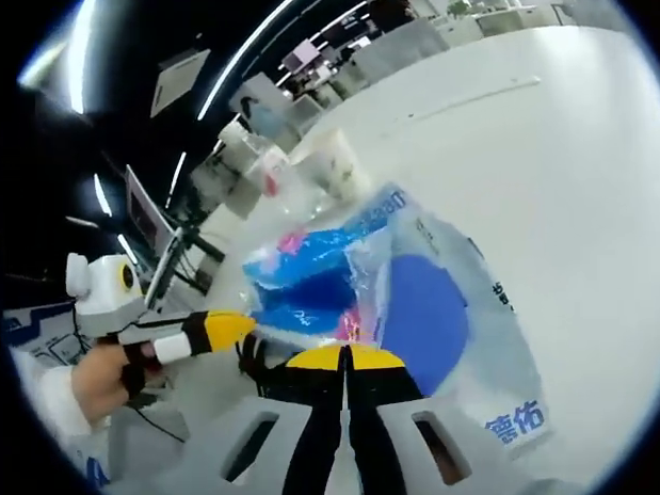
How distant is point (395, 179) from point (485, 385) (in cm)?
22.1

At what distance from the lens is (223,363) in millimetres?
271

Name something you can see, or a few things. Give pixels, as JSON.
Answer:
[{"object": "blue packet", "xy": [333, 273]}]

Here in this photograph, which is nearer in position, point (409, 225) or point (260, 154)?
point (409, 225)

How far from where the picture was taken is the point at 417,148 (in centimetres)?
24.6

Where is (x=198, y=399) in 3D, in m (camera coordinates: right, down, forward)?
(-0.222, 0.253, 0.264)

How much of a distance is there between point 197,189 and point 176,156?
984 mm

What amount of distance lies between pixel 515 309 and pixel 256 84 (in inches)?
223.81

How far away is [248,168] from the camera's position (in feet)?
0.861

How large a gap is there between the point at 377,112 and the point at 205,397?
64.4cm

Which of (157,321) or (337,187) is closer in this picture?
(157,321)

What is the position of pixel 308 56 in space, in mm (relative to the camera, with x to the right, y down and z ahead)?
(-357, -2795, 2408)

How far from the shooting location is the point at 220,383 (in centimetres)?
24.8

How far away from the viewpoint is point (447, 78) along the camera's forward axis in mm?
326

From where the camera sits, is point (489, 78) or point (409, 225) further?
point (489, 78)

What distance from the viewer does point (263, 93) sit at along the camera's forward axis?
13.579ft

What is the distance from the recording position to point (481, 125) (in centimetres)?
18.7

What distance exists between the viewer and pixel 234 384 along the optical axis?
0.737ft
